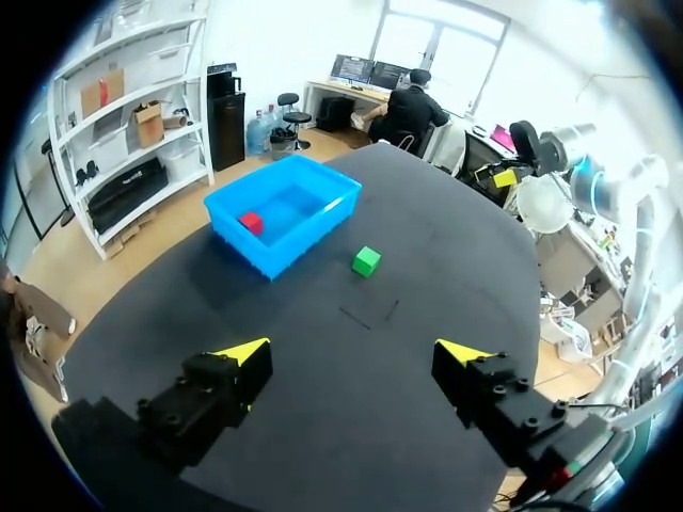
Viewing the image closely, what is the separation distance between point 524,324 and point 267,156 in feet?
7.586

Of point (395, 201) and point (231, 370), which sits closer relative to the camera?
point (231, 370)

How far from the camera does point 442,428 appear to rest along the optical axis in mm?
216

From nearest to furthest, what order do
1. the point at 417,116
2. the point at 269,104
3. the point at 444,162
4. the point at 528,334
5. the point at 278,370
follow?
the point at 278,370
the point at 528,334
the point at 417,116
the point at 269,104
the point at 444,162

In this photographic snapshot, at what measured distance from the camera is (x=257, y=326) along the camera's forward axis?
0.856ft

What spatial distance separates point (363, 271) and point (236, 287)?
0.630 feet

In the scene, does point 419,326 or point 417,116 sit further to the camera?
point 417,116

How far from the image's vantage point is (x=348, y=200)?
38.3cm

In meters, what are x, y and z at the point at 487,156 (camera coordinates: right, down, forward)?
(0.878, -0.681, 1.150)

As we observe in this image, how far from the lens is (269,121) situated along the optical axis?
1.779 meters

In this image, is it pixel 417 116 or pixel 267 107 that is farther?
pixel 267 107

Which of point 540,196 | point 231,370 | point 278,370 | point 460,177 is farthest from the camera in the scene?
point 460,177

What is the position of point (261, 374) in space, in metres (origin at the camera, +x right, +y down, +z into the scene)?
(-0.044, 0.055, 0.093)

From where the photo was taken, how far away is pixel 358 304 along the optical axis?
316 mm

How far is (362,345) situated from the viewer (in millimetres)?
278

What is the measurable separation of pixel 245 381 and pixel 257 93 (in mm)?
2440

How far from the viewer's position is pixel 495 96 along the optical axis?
1.794 meters

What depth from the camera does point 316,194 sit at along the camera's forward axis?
0.453m

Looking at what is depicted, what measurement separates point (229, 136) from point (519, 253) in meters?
2.113

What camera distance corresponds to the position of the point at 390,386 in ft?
0.811

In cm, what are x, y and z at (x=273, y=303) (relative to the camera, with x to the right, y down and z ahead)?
(-10.6, 5.7, 28.8)

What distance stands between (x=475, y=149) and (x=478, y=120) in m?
1.555

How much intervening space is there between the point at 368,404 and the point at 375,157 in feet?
2.187
